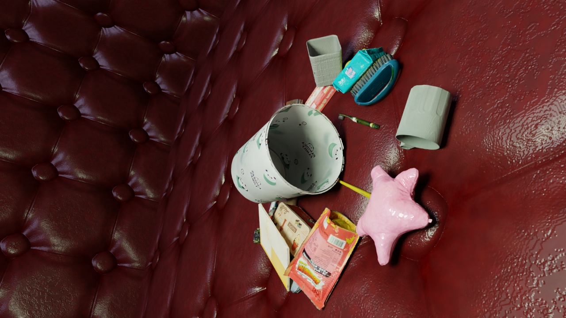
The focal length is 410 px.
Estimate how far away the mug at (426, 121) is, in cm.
80.0
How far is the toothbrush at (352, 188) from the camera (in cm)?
97.3
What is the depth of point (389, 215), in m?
0.74
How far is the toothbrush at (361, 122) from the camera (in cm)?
104.0
